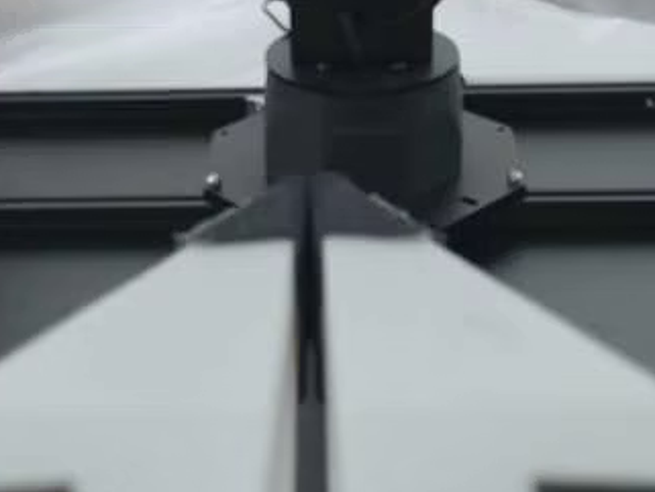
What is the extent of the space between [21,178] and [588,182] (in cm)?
37.1

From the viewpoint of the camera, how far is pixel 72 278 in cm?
73.5

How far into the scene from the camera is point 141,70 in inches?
40.08

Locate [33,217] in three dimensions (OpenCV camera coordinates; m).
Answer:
(-0.177, -0.017, 0.778)

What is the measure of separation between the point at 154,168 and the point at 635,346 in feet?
1.16

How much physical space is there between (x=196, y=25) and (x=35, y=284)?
433 mm

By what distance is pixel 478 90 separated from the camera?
0.93m

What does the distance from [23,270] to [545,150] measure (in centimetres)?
36.2

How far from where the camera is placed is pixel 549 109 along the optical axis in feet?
3.05

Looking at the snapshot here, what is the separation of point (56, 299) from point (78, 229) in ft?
0.25

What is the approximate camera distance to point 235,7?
1.14m

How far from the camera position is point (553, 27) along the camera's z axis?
1.10 metres

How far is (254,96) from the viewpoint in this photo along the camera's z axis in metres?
0.93

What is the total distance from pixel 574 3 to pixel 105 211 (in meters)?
0.54

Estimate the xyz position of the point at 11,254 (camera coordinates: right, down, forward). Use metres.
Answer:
(-0.186, 0.005, 0.760)

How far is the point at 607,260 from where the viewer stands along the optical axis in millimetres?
754

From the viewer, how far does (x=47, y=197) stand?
2.586 feet

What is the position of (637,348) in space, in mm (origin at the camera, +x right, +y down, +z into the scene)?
(159, 52, 673)
